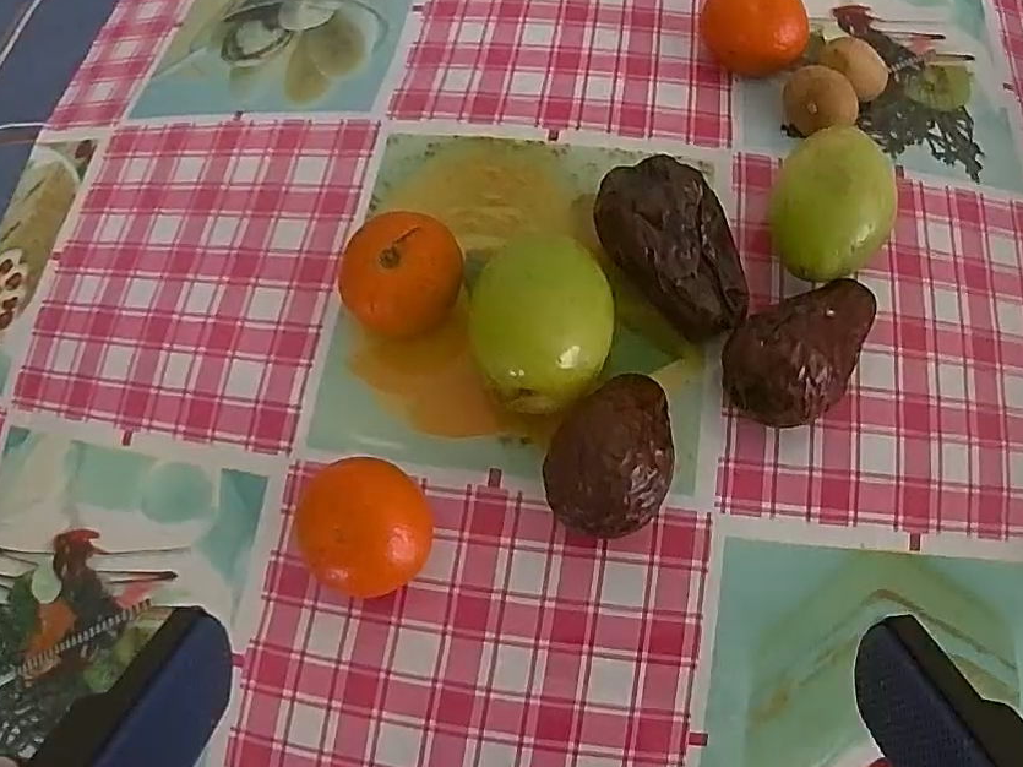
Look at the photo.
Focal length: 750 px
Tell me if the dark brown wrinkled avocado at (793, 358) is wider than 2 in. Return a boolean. false
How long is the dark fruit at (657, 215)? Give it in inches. 2.1 in
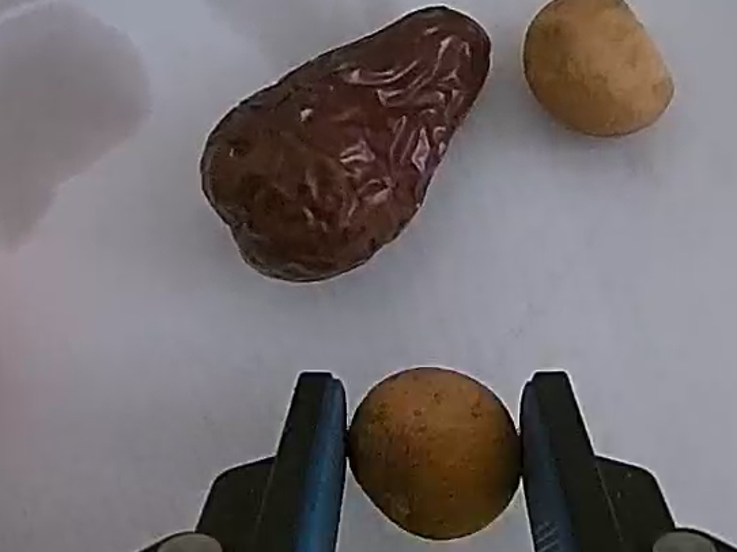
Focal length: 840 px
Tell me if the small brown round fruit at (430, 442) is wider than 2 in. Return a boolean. false
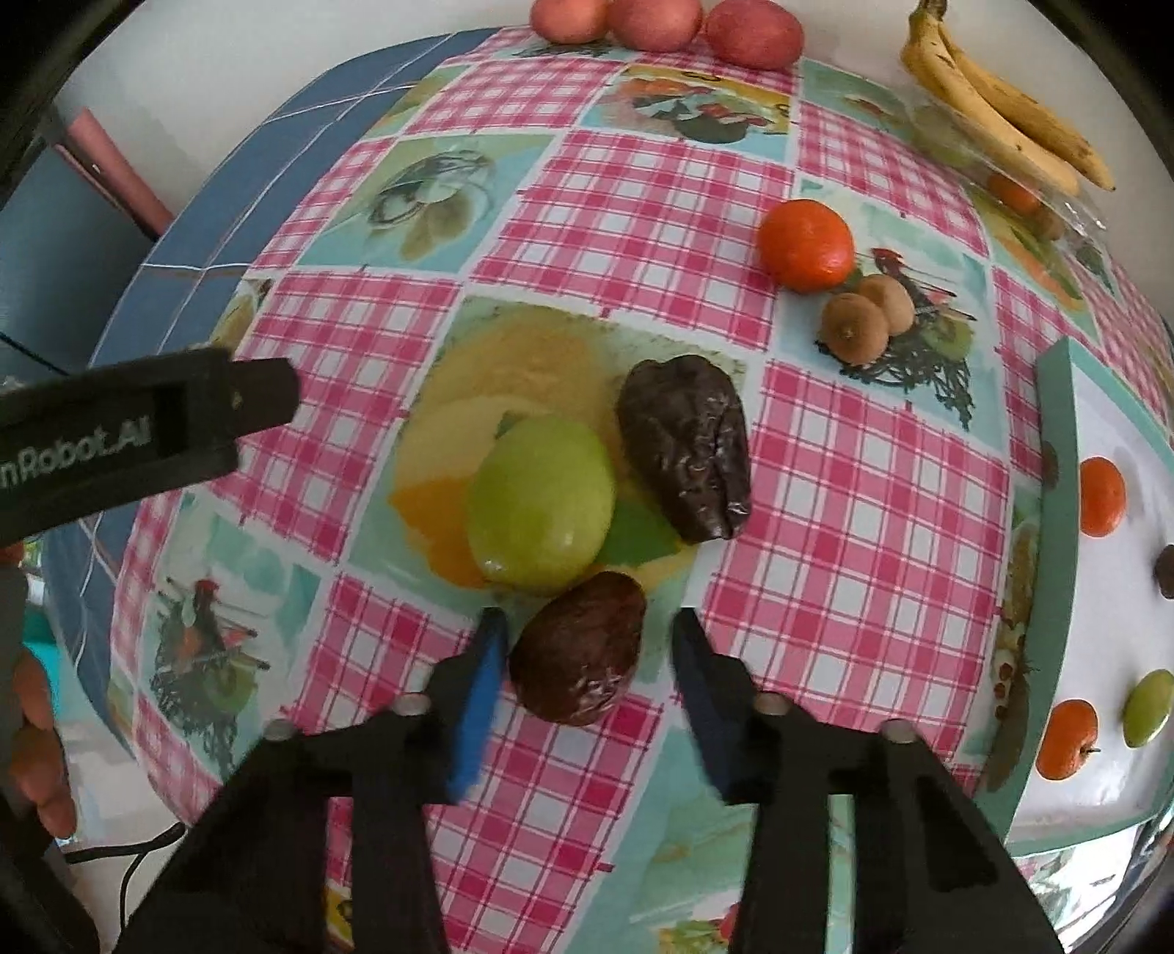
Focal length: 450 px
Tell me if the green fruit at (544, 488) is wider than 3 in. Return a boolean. false
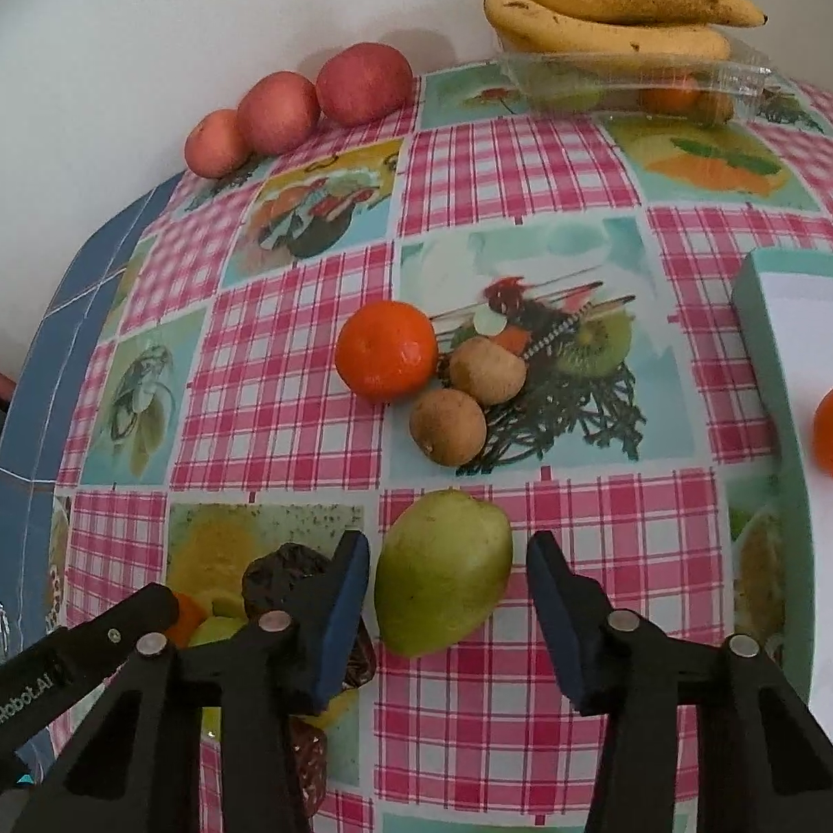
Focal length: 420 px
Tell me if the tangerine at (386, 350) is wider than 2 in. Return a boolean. false
